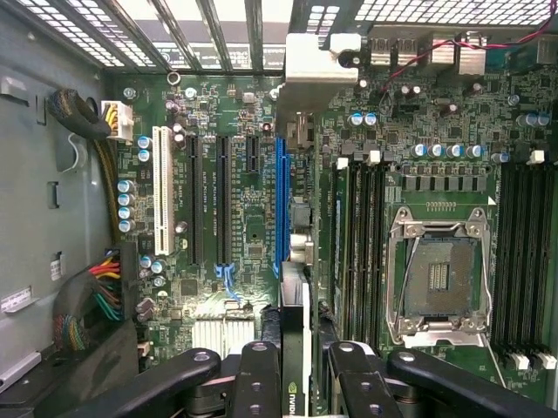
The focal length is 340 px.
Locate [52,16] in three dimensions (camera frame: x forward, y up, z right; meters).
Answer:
(0.153, 0.089, -0.102)

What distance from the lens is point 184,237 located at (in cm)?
24.4

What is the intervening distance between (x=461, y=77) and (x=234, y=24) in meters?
0.150

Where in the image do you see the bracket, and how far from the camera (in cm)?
[317,62], 11.2 cm

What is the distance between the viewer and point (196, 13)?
15.4cm

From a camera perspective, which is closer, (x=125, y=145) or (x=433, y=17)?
(x=433, y=17)

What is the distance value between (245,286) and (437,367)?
17.0 cm

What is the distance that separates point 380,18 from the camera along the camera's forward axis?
197mm

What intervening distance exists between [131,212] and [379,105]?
189 millimetres

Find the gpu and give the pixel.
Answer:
(295, 295)

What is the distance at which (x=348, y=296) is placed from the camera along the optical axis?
251 mm

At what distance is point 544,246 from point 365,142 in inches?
6.11

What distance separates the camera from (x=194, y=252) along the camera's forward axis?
24.1cm

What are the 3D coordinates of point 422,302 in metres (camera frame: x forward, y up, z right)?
(0.252, -0.066, 0.107)

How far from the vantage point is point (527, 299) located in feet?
0.837

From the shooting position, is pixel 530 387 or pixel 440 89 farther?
pixel 530 387

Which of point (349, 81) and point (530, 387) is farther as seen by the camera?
point (530, 387)

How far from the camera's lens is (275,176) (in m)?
0.239

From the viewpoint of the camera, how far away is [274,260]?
9.77 inches
